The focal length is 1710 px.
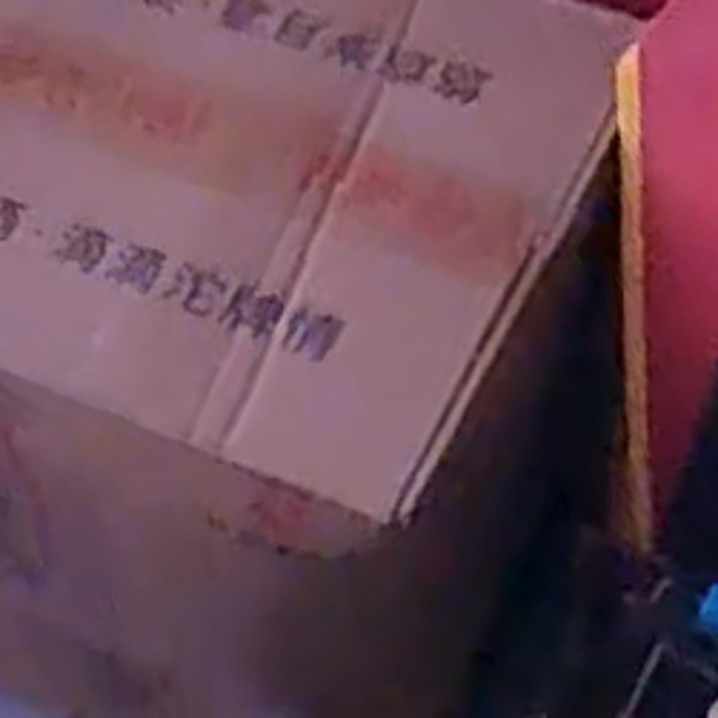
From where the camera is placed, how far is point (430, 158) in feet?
2.76

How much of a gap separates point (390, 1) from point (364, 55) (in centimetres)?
3.2

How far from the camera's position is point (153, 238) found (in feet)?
2.58

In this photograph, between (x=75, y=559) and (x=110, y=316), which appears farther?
(x=75, y=559)

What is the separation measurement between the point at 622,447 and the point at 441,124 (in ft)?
0.61

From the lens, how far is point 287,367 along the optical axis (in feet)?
2.47

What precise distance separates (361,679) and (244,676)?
6.5cm

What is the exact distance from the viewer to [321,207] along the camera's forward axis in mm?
815

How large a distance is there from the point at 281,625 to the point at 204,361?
8.01 inches

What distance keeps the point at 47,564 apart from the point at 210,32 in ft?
0.92

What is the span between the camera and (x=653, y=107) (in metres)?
0.82

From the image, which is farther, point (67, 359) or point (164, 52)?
point (164, 52)

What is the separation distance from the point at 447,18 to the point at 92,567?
0.33 metres

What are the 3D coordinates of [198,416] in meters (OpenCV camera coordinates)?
(-0.069, 0.025, 0.732)

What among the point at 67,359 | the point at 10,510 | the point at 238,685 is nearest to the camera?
the point at 67,359

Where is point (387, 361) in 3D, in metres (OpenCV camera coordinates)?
(0.012, 0.002, 0.745)

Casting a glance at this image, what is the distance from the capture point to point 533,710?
890 mm

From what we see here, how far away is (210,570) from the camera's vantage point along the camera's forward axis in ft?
2.60

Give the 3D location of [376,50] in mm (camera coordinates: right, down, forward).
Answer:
(8, -153, 870)

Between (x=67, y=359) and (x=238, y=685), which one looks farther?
(x=238, y=685)

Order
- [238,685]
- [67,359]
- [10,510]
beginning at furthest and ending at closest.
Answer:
[238,685], [10,510], [67,359]

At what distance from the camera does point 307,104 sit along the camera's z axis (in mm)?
856

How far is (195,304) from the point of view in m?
0.77
